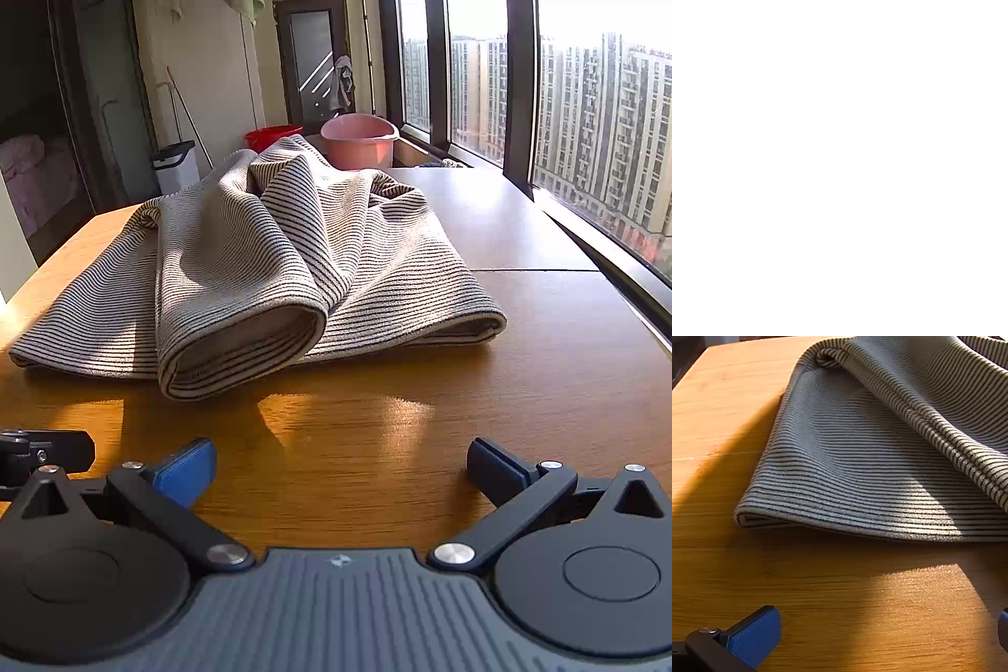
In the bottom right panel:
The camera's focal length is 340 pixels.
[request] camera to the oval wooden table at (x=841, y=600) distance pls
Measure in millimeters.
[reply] Estimated at 176 mm.
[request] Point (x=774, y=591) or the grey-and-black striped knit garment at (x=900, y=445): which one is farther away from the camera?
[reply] The grey-and-black striped knit garment at (x=900, y=445), by depth.
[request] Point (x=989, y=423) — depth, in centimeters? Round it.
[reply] About 24 cm from the camera.
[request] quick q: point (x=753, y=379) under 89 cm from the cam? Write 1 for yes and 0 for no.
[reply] 1
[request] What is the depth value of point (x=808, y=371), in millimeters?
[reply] Depth: 338 mm.
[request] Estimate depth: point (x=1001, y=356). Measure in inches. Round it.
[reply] Maybe 11 in.
